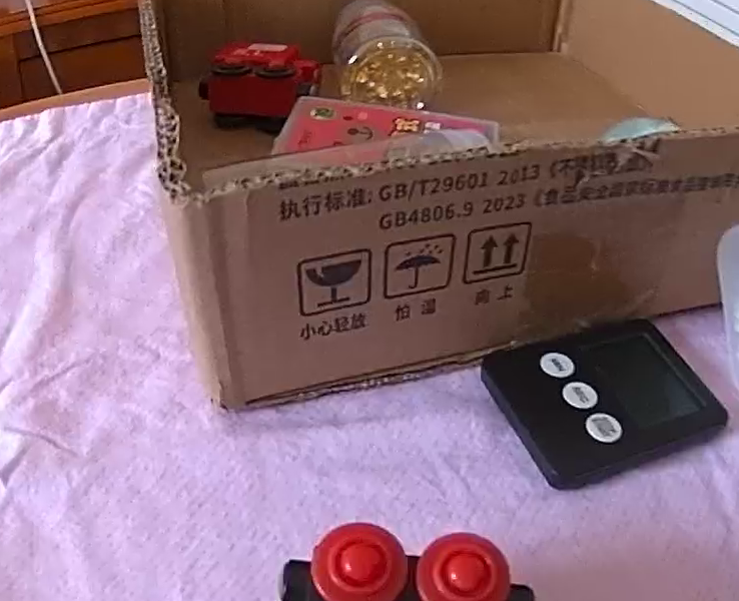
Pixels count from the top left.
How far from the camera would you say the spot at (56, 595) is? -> 0.17 meters
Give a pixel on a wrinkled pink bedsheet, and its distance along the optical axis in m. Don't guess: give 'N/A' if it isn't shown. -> (20, 373), 0.24 meters
